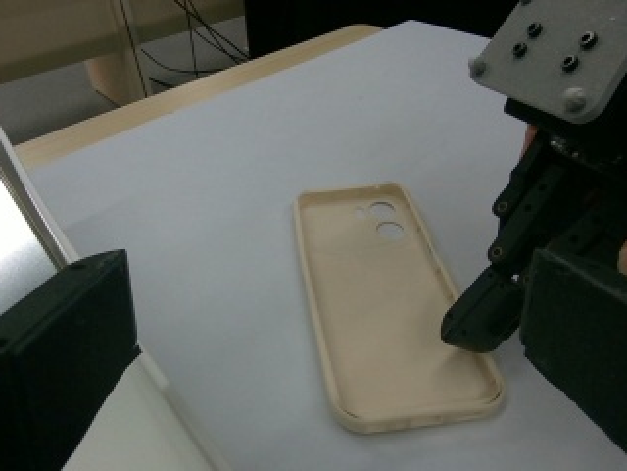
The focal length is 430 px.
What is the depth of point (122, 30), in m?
1.530
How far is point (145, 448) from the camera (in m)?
0.187
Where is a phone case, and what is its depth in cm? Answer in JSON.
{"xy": [404, 381], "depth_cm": 20.8}
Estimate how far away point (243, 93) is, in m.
0.454
